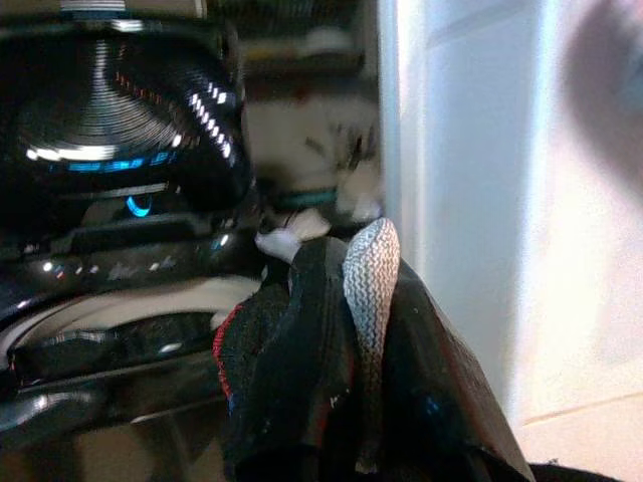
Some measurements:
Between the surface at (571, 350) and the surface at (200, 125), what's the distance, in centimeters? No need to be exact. 65 cm.
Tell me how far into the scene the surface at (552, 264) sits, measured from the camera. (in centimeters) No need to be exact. 27 cm.
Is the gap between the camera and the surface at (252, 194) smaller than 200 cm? Yes.
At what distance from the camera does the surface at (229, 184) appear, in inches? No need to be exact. 30 in.
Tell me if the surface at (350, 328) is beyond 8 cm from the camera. No.
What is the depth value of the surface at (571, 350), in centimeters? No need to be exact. 30 cm.
